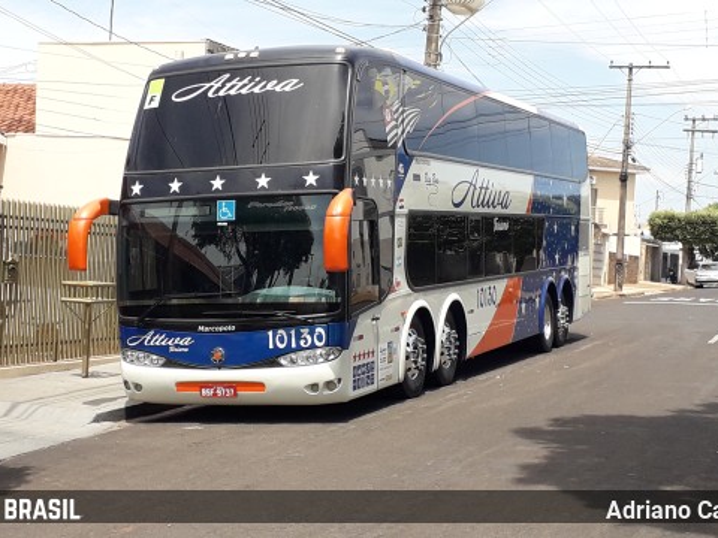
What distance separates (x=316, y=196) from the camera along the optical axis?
10899 millimetres

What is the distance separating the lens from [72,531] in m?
6.82

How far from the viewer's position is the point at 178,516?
7.18 m

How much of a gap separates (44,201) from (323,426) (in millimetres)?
15942

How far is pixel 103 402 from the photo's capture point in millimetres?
12079

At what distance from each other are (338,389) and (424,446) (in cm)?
154

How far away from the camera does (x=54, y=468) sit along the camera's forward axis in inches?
353

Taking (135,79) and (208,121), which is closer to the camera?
(208,121)

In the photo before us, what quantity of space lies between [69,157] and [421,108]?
14.1 metres

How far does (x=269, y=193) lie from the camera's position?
10.9m

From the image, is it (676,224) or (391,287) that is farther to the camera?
(676,224)

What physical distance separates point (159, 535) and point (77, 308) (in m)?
8.56

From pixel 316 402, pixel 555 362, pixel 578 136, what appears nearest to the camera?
pixel 316 402

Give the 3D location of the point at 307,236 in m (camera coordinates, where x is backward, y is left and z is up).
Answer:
(-10.87, 0.52, 0.33)

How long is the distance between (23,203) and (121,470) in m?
5.75

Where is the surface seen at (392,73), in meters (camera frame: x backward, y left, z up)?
(-12.51, -0.39, 2.28)

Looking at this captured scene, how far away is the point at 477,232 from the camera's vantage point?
1526 centimetres

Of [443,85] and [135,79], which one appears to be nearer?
[443,85]

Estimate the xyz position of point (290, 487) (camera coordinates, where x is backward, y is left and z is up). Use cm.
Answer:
(-805, 51, -165)

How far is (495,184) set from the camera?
630 inches

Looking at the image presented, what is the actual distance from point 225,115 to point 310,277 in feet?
6.58

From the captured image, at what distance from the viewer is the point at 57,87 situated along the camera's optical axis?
27872 mm

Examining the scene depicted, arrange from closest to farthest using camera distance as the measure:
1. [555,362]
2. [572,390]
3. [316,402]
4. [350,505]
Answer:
[350,505] < [316,402] < [572,390] < [555,362]
